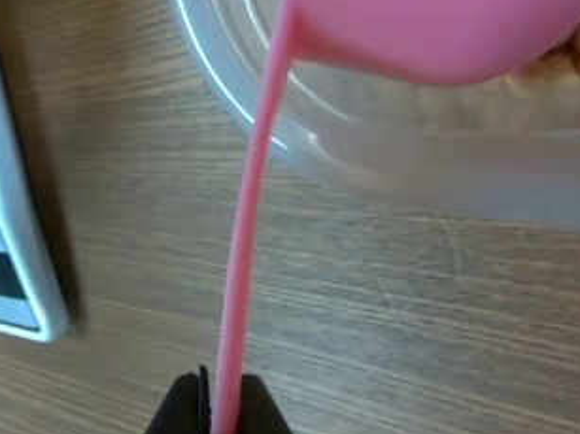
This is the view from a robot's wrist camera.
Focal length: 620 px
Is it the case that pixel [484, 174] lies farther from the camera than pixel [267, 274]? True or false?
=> false
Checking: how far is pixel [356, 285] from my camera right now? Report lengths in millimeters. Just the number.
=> 184
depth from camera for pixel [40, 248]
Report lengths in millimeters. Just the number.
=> 255
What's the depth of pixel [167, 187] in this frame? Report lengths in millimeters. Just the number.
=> 214
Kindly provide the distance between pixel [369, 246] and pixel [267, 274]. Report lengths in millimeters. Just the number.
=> 40
